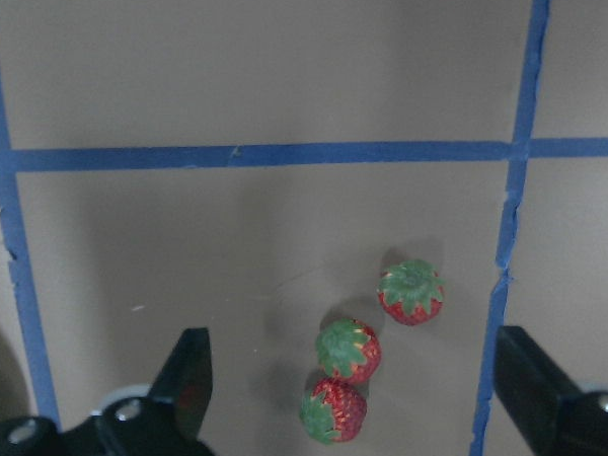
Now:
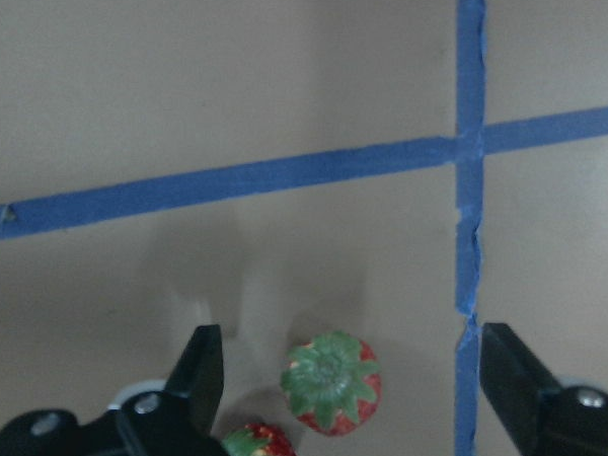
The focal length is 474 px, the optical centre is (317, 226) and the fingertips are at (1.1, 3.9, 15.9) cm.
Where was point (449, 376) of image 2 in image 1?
[484, 311]
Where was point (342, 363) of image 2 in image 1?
[422, 275]
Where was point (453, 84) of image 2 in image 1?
[515, 109]
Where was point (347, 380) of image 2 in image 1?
[426, 284]
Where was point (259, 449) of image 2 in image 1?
[358, 329]
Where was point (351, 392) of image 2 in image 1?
[428, 292]
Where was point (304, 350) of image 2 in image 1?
[396, 267]
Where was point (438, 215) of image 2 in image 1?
[491, 194]
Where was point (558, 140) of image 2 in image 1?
[579, 155]
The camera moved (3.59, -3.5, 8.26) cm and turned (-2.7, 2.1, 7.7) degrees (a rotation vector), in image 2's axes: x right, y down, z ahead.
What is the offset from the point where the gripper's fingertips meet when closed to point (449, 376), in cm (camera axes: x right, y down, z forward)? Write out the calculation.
In image 1: (484, 311)
Lens distortion: small
With the camera's turn undone = (484, 311) rotated by (2.7, -2.1, -7.7) degrees = (472, 266)
Disparity in y = 266 - 376 = -110 px
Pixels from centre = 266 - 226 = 40 px
Depth = (focal length · move down - pixels from centre · move ahead) / disparity = (474 · (-3.5) - 40 · 8.26) / (-110) = (-1659 - 330.4) / (-110) = -1989.4 / (-110) = 18.1 cm
Right of the camera = (x - centre x) · depth / focal length = (449 - 317) · 18.1 / 474 = 5.0 cm
Down from the camera = (y - centre y) · depth / focal length = (376 - 226) · 18.1 / 474 = 5.7 cm
From the fingertips = (right, down, depth) - fingertips = (5.0, 5.7, 18.1) - (1.1, 3.9, 15.9) = (3.9, 1.8, 2.2) cm
Would closing now pinch that exact spot? no
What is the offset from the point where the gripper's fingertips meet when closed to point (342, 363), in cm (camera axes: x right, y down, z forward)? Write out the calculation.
In image 1: (422, 275)
Lens distortion: small
With the camera's turn undone = (422, 275) rotated by (2.7, -2.1, -7.7) degrees = (408, 239)
Disparity in y = 239 - 363 = -124 px
Pixels from centre = 239 - 226 = 13 px
Depth = (focal length · move down - pixels from centre · move ahead) / disparity = (474 · (-3.5) - 13 · 8.26) / (-124) = (-1659 - 107.38) / (-124) = -1766.38 / (-124) = 14.2 cm
Right of the camera = (x - centre x) · depth / focal length = (342 - 317) · 14.2 / 474 = 0.7 cm
Down from the camera = (y - centre y) · depth / focal length = (363 - 226) · 14.2 / 474 = 4.1 cm
From the fingertips = (right, down, depth) - fingertips = (0.7, 4.1, 14.2) - (1.1, 3.9, 15.9) = (-0.4, 0.2, -1.7) cm
Would closing now pinch that exact spot? yes
